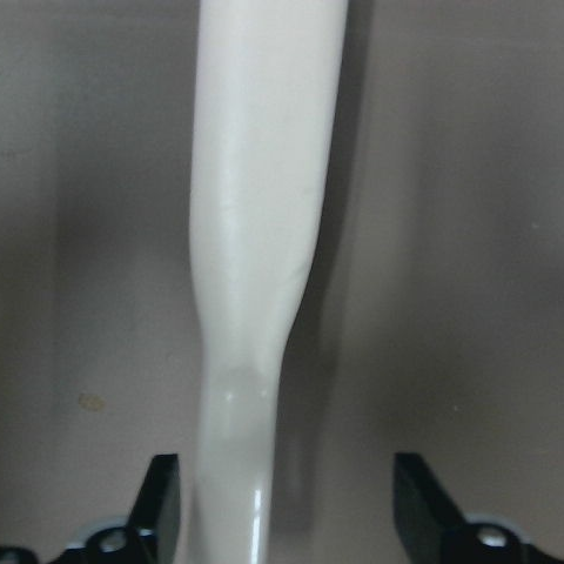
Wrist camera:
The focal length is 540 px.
Where do I need to move, side to side and up and down, to be pointing at the brush handle at <269, 53>? [inches]
Answer:
That's 0.3 inches left and 4.6 inches up.
